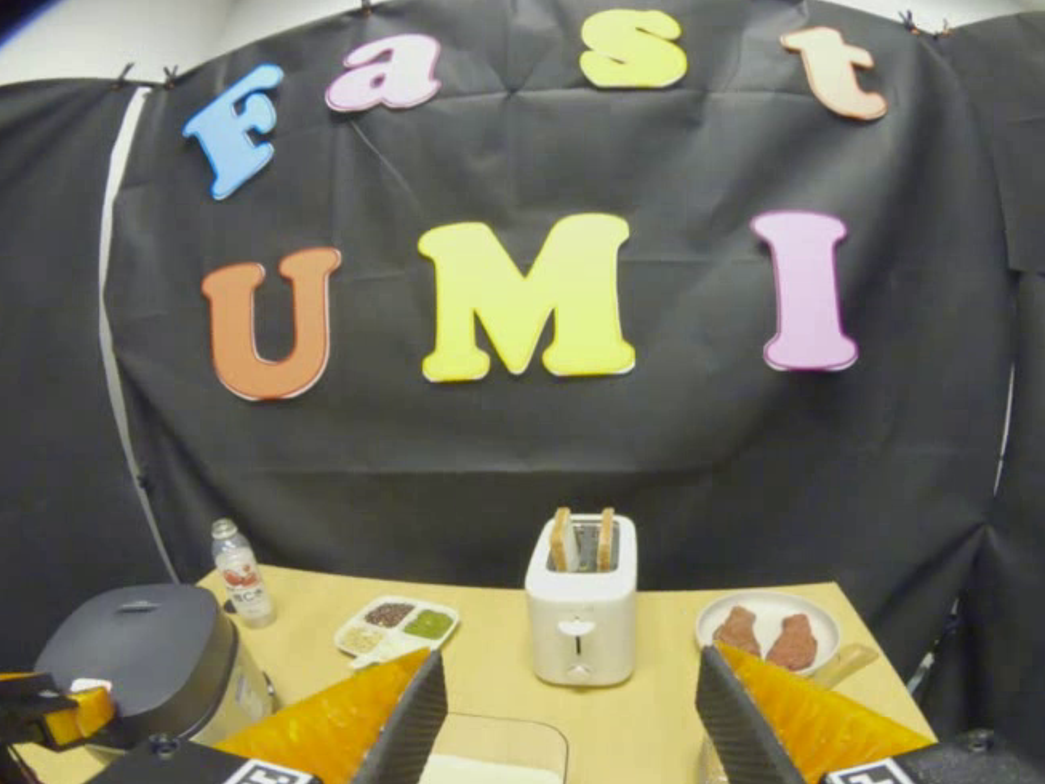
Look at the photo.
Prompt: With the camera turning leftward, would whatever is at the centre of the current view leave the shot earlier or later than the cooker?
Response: Earlier.

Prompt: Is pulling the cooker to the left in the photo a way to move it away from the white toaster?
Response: Yes.

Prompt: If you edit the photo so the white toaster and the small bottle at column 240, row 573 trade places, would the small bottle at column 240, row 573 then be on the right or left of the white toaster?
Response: Right.

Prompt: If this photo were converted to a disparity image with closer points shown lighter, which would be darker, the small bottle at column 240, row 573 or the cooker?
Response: The small bottle.

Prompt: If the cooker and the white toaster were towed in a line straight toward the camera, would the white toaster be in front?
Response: No.

